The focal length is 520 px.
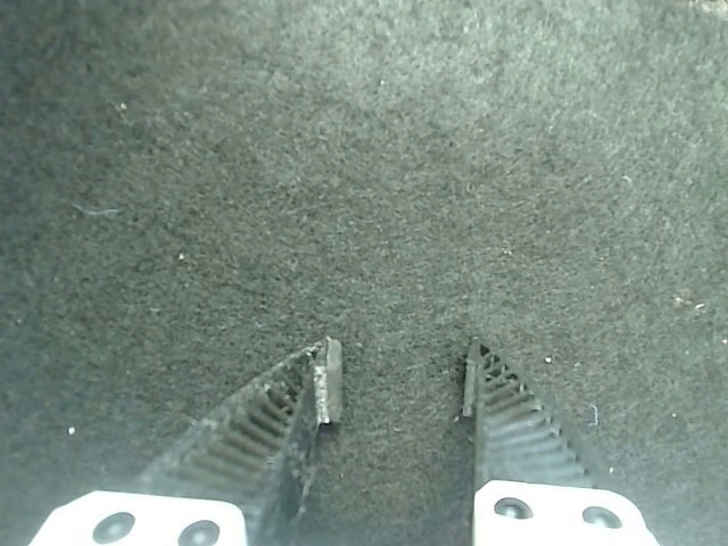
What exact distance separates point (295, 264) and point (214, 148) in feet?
0.12

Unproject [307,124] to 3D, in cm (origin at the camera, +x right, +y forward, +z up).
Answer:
(-1.4, 14.1, 3.9)

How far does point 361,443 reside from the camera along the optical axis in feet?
0.47

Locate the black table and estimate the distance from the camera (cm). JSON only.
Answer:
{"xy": [340, 171], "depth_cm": 14.2}

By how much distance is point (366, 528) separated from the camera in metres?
0.14

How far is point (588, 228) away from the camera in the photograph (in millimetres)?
148

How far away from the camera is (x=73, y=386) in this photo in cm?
13.8

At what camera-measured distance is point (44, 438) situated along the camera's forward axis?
138 millimetres

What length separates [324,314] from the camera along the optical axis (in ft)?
0.47

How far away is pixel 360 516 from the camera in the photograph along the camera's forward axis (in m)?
0.14

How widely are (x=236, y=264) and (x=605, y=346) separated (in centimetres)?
10.7

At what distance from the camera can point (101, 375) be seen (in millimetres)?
139

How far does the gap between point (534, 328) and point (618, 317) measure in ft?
0.08

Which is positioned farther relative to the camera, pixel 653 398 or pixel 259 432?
pixel 653 398

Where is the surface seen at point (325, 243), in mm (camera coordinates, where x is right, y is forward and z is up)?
(-9, 143, 6)

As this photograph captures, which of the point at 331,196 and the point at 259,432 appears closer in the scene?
the point at 259,432

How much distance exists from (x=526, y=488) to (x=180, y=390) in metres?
0.09

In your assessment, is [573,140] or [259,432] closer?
[259,432]
